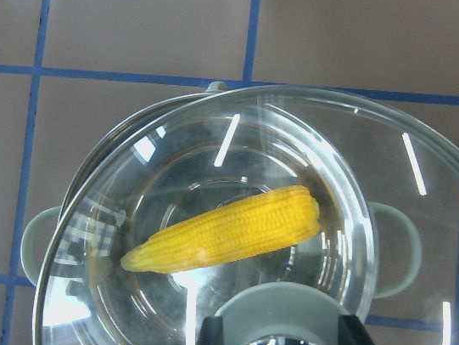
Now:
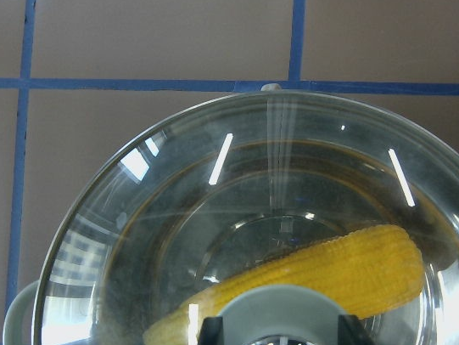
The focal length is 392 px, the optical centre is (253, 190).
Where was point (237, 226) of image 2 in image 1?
[193, 186]
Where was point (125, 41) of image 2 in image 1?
[119, 43]
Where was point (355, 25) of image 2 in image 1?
[295, 42]
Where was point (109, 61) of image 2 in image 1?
[105, 58]
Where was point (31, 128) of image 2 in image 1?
[40, 107]
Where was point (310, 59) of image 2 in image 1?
[260, 66]
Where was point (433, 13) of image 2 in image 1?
[353, 36]
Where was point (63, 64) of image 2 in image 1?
[68, 57]
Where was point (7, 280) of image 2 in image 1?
[14, 225]
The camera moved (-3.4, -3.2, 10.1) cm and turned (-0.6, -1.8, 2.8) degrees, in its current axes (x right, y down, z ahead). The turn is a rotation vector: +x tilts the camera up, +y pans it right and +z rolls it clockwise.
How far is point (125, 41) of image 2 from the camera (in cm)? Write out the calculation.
In image 1: (119, 43)
Lens distortion: small
Without the rotation = (119, 43) rotated by (0.6, 1.8, -2.8) degrees = (125, 46)
Shift in y = 46 − 41 = 5 px, too small to triangulate
Depth ≈ 34.6 cm
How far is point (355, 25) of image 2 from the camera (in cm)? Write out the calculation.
In image 1: (295, 42)
Lens distortion: small
Without the rotation = (295, 42) rotated by (0.6, 1.8, -2.8) degrees = (300, 35)
Shift in x = 300 − 355 = -55 px
Pixels from centre = 300 − 253 = 47 px
Depth = (focal length × move right − pixels from centre × move ahead) / shift = (392 × (-3.4) − 47 × 10.1) / (-55) = (-1332.8 − 474.7) / (-55) = -1807.5 / (-55) = 32.9 cm
